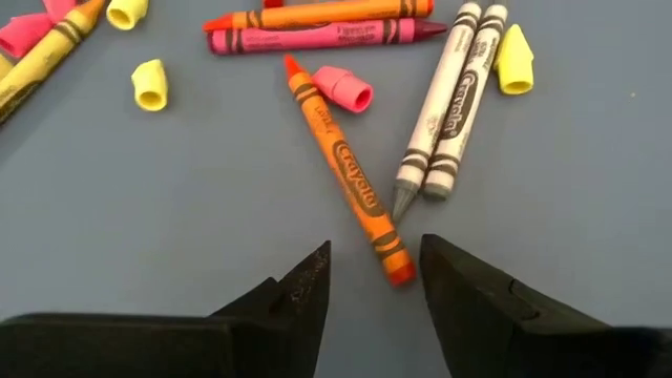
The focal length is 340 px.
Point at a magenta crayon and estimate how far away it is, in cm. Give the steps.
Location: (406, 30)
Edge pixels: (209, 43), (446, 28)
Span in pixels = sqrt((446 - 209)^2 + (43 - 28)^2) = 237 px
Real span: about 9.1 cm
Distance from the camera = focal length * real span / span in pixels = 340 * 9.1 / 237 = 13.1 cm
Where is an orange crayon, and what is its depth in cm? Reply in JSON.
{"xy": [330, 137], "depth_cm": 11.4}
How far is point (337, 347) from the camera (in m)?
0.10
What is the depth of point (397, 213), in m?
0.11
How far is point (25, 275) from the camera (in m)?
0.11
